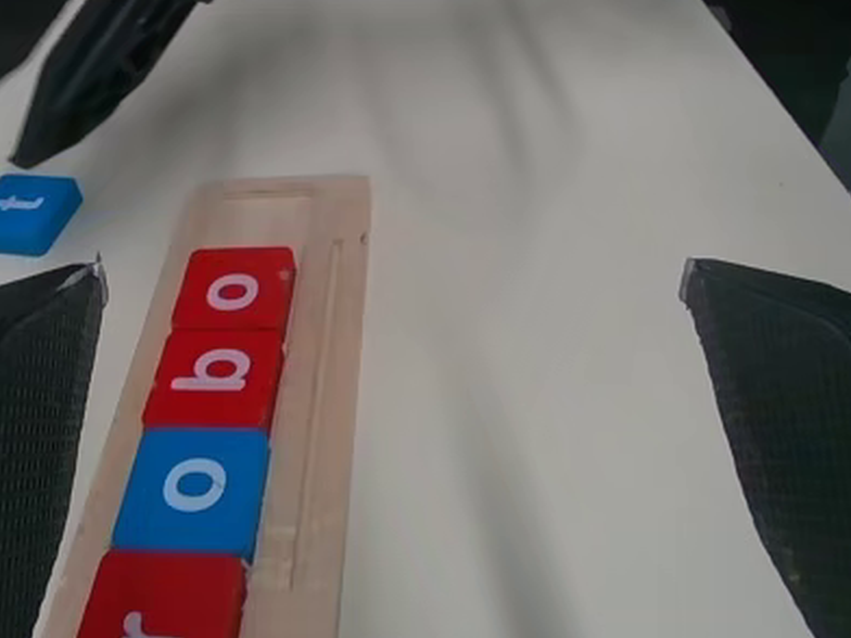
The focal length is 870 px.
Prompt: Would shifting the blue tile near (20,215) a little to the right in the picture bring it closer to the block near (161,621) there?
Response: yes

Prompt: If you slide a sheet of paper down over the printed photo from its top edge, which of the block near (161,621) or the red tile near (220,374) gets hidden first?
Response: the red tile

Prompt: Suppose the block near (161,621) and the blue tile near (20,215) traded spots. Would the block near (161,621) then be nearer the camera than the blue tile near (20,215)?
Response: no

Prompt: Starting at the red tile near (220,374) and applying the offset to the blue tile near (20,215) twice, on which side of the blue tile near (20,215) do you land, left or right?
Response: left

